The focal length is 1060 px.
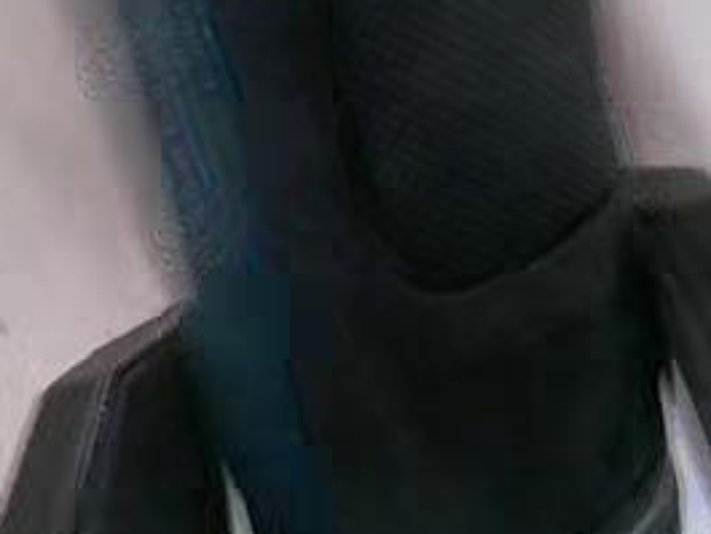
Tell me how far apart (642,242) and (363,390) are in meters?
0.024

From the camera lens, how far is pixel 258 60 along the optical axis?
0.219 feet

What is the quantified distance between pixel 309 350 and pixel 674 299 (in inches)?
1.04

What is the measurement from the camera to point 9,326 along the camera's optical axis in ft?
0.397

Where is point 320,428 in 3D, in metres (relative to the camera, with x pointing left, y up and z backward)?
(0.003, -0.011, -0.076)

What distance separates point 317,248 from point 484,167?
1.2 centimetres

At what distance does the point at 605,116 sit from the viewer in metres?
0.076

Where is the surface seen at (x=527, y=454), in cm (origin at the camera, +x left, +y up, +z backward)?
(-1.2, -1.3, -7.7)

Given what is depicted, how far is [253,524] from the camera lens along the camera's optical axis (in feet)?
0.283

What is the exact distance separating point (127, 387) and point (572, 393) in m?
0.033

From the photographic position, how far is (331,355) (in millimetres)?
73

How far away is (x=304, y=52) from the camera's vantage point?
6.7 centimetres

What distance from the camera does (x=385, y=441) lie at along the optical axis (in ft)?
0.247

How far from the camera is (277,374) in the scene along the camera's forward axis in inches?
2.99

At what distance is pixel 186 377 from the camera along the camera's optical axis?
84 mm

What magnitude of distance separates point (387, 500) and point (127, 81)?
3.5 cm

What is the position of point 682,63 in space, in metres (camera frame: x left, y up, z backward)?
(-0.031, 0.019, -0.099)
